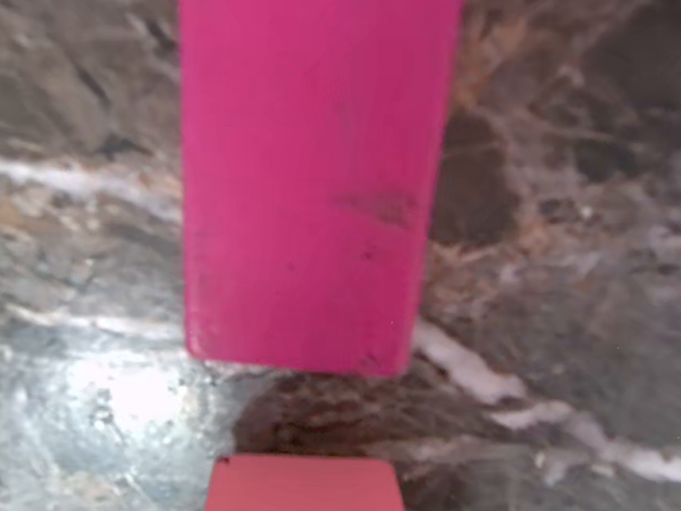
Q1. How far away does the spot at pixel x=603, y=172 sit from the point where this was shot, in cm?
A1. approx. 7.6 centimeters

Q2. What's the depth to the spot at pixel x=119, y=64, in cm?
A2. approx. 7.0 centimeters

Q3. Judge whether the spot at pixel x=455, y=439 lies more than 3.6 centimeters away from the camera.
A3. yes

